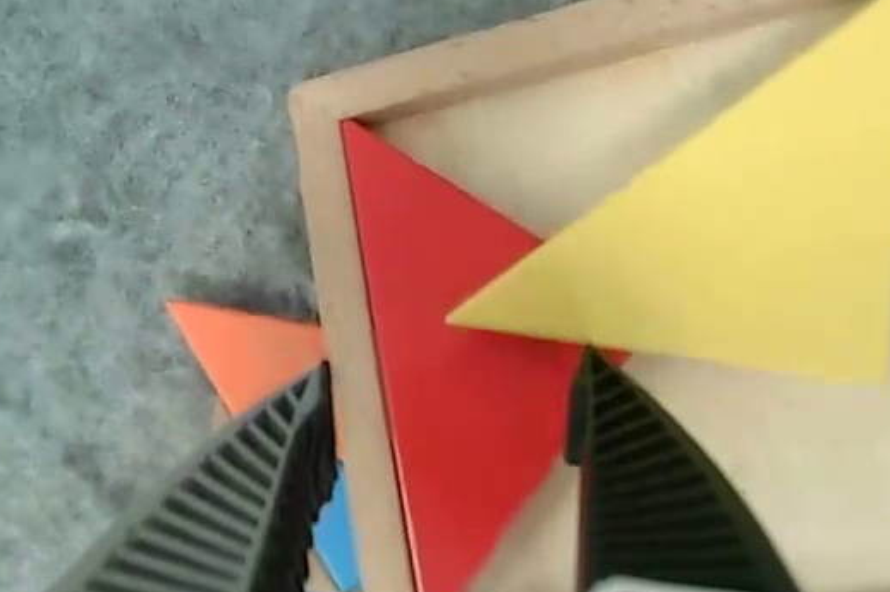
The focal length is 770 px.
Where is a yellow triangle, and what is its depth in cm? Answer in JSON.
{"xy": [756, 242], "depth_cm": 13.7}
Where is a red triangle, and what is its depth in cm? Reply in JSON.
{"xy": [447, 412], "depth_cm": 14.7}
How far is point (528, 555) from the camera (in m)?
0.152
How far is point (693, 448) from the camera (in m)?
0.100
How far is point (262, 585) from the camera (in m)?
0.083
